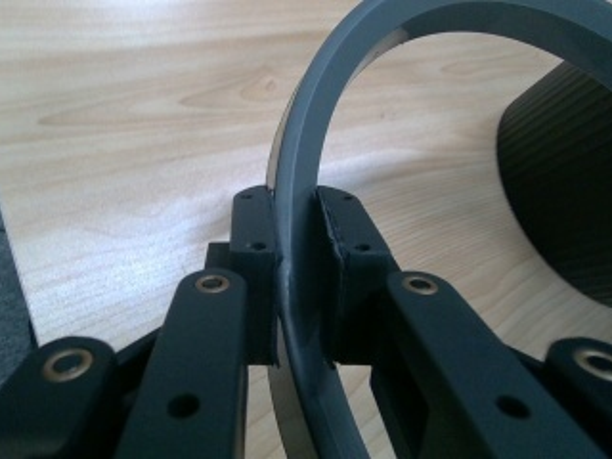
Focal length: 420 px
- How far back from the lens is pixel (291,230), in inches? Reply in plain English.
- Pixel (291,230) sits 3.9 inches from the camera.
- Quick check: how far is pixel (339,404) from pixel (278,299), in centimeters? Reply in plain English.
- The distance separating pixel (339,404) and pixel (278,299) is roughly 2.5 centimeters.
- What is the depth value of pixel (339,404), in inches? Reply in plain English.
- Looking through the camera, pixel (339,404) is about 3.4 inches away.
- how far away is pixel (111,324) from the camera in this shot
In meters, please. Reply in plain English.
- The distance from the camera to pixel (111,324) is 0.184 meters.
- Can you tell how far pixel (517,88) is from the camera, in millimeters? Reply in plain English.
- The distance between the lens and pixel (517,88) is 378 millimeters.
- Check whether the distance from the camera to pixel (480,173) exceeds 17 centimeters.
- yes
